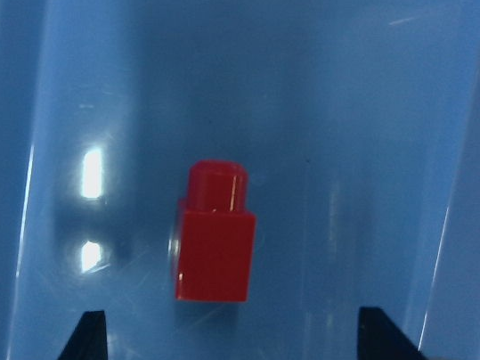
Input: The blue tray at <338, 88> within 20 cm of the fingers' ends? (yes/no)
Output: yes
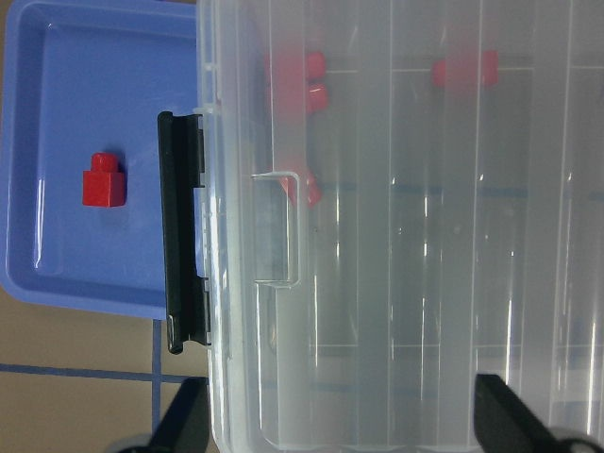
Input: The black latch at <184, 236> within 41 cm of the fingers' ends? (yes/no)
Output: yes
